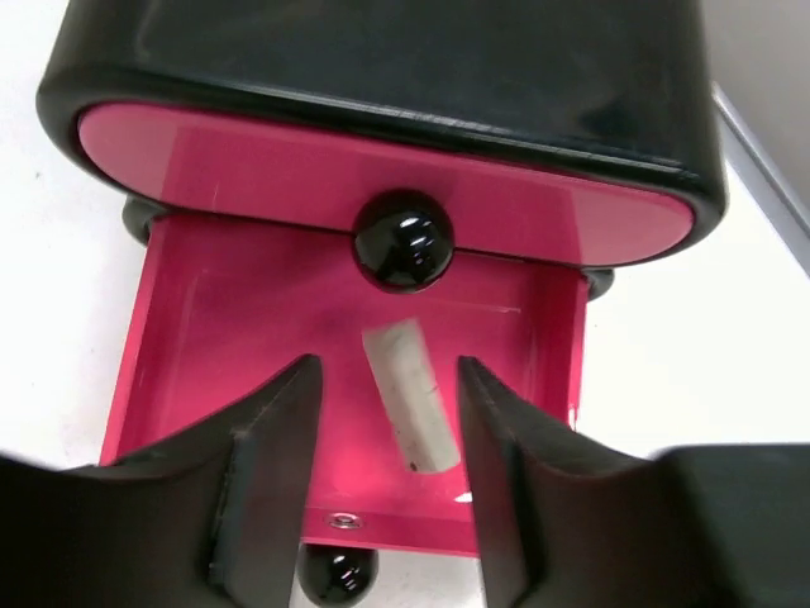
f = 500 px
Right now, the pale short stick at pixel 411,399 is 0.032 m from the gripper tips.
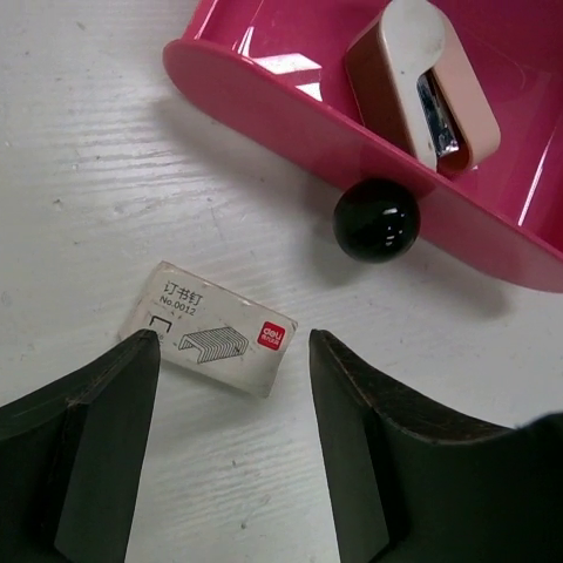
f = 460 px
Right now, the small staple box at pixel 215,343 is 0.020 m from the gripper tips.
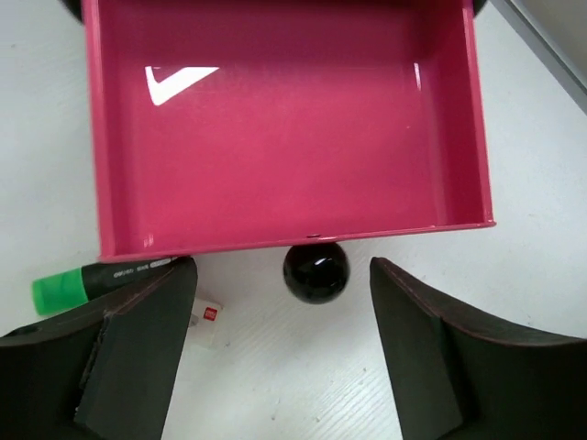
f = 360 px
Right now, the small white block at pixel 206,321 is 0.138 m from the gripper tips.
